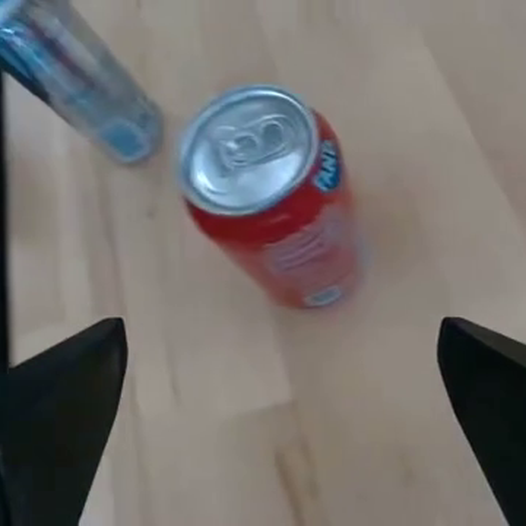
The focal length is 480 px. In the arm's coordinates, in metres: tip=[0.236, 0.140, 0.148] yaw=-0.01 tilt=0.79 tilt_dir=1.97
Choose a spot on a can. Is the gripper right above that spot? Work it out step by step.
Can: at (272, 205)
Where the gripper would land: (373, 393)
Offset right in the picture ≈ -0.015 m
Offset up in the picture ≈ 0.055 m
Picture right, in the arm's axes = (cos(yaw), sin(yaw)) = (cos(-0.01), sin(-0.01)) = (1.000, -0.010)
Picture up, in the arm's axes = (-sin(yaw), cos(yaw)) = (0.010, 1.000)
Move = offset right * picture right + offset up * picture up = -0.015 * (1.000, -0.010) + 0.055 * (0.010, 1.000) = (-0.014, 0.055) m
Target = tip + move = (0.236, 0.140) + (-0.014, 0.055) = (0.222, 0.195) m
Length of the move = sqrt((-0.014)^2 + 0.055^2) = 0.057 m
Lined up (within 0.02 m)? 0.057 >= 0.02, so no
